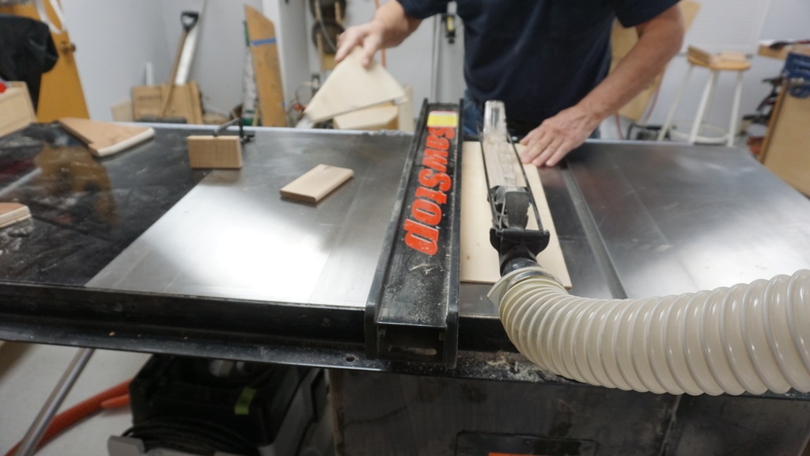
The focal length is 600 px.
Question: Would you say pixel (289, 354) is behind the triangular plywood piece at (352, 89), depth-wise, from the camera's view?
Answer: no

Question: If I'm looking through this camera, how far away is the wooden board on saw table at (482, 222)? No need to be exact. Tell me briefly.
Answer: 1024 millimeters or so.

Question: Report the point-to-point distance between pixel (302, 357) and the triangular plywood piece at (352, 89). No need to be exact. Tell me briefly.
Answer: My estimate is 640 millimeters.

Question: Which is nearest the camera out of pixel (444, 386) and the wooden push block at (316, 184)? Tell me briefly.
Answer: Looks like pixel (444, 386).

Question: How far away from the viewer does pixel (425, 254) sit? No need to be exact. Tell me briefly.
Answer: Estimated at 872 millimeters.

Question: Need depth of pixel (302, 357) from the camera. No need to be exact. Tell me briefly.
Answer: Close to 832 millimeters.

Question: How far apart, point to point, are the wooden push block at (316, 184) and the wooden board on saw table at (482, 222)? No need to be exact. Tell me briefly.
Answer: About 317 millimeters, straight-line.

